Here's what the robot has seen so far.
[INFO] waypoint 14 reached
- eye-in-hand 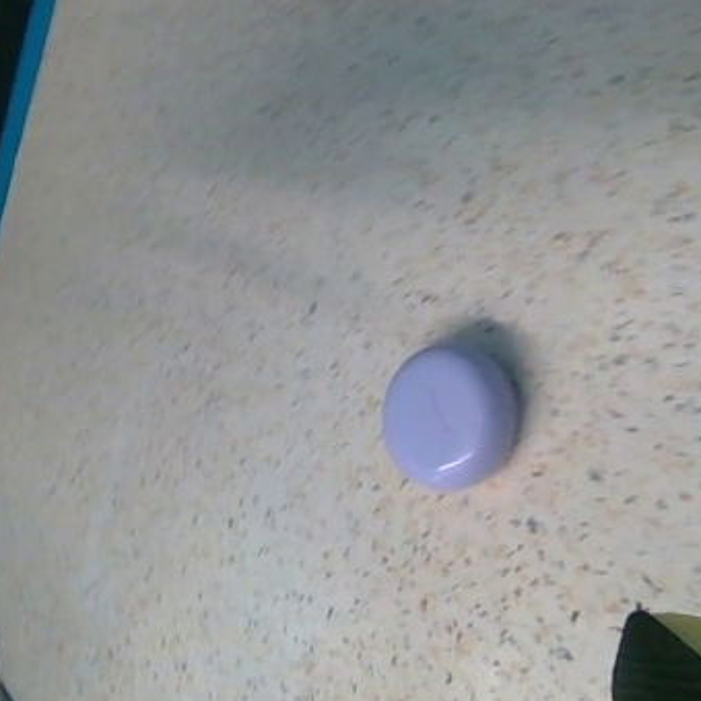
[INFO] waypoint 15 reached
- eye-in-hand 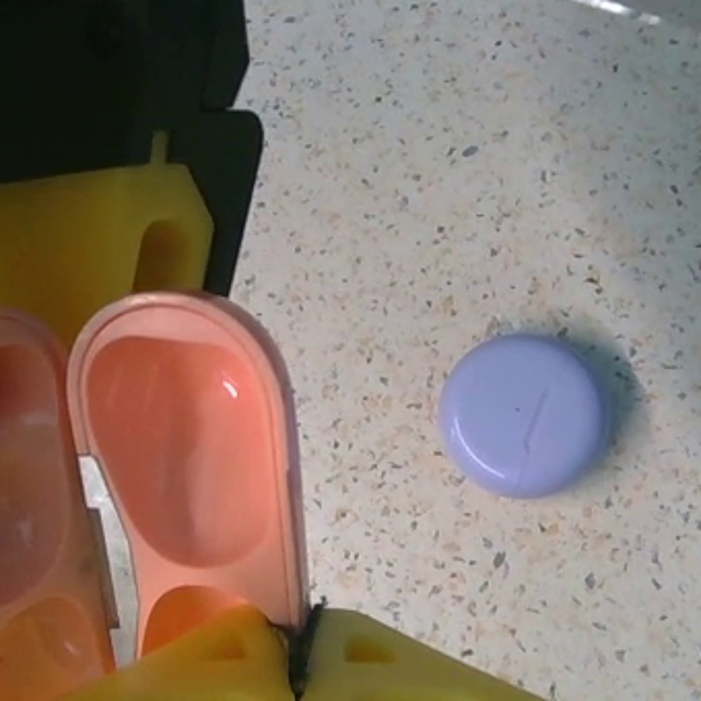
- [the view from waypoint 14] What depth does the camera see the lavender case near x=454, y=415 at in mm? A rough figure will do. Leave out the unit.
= 258
